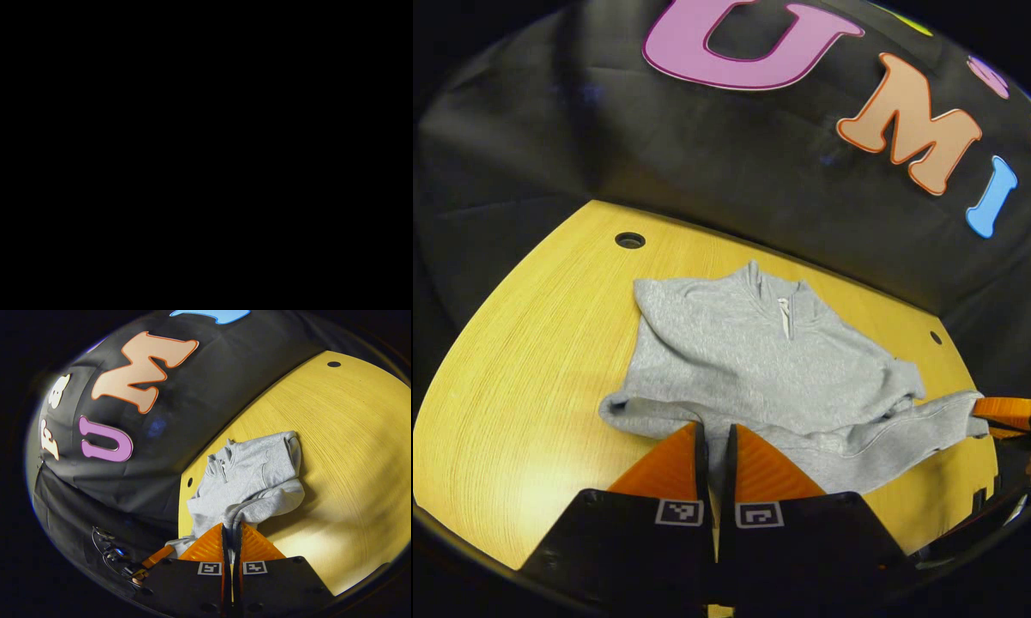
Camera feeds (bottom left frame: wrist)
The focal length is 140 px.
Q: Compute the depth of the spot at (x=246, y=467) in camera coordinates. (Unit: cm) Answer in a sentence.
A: The camera sees the spot at (x=246, y=467) at a depth of 38.3cm.
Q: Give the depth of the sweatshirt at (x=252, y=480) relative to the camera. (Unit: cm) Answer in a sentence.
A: The sweatshirt at (x=252, y=480) lies at roughly 27.0cm from the camera.
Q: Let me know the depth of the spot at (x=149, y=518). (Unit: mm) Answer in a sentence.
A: Looking through the camera, the spot at (x=149, y=518) is about 871mm away.
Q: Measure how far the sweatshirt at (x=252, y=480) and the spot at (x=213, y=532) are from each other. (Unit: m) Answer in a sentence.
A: As the crow flies, the sweatshirt at (x=252, y=480) to the spot at (x=213, y=532) is 0.184m.
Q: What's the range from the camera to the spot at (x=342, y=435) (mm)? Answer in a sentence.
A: The z-distance from the camera to the spot at (x=342, y=435) is 171mm.
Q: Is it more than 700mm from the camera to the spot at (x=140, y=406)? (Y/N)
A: N
